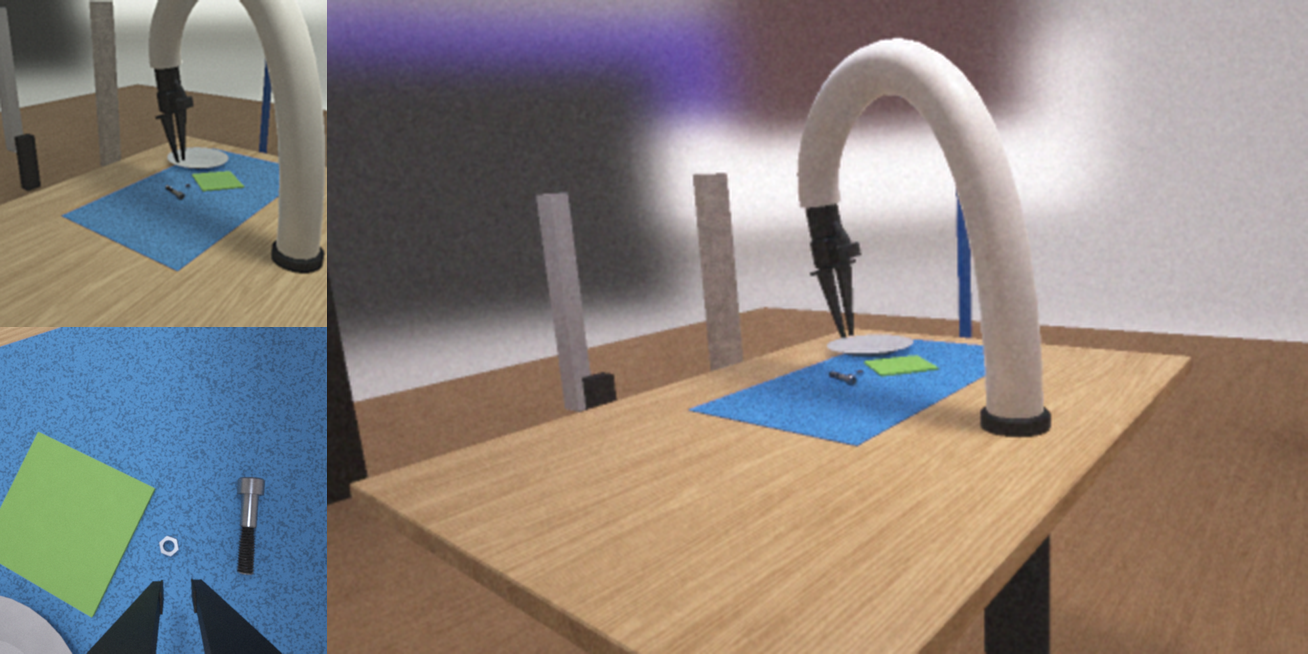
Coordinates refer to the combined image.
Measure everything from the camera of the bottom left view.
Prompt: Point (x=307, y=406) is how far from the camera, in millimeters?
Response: 200 mm

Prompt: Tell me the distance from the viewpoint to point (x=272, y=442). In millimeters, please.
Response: 202 mm

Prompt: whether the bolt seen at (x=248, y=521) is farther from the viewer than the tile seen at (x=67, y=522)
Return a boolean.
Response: false

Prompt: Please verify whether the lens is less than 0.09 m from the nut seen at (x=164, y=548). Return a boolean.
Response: false

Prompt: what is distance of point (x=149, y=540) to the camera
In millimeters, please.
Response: 211 mm

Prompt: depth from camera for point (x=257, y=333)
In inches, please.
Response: 8.3 in

